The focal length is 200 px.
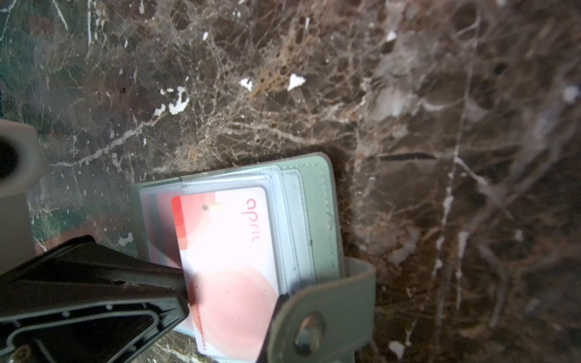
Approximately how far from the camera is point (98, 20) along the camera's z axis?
17.2 cm

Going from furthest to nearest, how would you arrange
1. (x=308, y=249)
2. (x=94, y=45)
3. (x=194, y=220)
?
(x=94, y=45) → (x=194, y=220) → (x=308, y=249)

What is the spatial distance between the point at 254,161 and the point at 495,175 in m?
0.092

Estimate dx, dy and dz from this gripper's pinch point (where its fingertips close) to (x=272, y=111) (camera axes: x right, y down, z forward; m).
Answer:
(-0.006, -0.085, 0.004)

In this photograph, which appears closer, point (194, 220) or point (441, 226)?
point (441, 226)

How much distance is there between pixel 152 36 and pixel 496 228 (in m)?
0.205

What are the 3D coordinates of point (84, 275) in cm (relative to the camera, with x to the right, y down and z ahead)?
(-11.6, 4.6, 11.6)

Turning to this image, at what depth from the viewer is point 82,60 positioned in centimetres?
19.6

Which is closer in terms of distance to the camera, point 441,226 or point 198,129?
point 441,226

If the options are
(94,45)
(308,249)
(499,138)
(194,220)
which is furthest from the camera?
(94,45)

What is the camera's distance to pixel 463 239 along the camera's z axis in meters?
0.067

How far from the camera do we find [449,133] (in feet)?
0.217

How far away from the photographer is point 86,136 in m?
0.210

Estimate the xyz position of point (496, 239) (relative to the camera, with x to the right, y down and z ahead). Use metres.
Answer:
(0.065, 0.015, 0.063)

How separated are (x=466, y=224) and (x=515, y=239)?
0.039 feet

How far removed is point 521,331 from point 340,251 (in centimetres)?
5.7

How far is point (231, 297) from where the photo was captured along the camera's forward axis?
0.106m

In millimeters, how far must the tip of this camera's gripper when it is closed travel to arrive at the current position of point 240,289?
25

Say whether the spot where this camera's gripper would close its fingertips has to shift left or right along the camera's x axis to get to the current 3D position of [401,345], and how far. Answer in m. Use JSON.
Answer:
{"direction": "right", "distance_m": 0.045}

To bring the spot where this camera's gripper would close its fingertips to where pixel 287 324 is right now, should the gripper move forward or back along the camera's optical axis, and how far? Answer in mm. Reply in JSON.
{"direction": "back", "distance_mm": 30}

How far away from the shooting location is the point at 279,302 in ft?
0.279

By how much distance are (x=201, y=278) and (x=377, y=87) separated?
4.71 inches

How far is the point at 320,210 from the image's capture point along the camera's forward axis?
8.2cm

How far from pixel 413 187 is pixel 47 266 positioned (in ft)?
0.615

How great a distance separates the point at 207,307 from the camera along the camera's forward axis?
0.113 meters

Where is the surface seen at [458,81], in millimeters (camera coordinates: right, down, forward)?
(53, -31, 64)
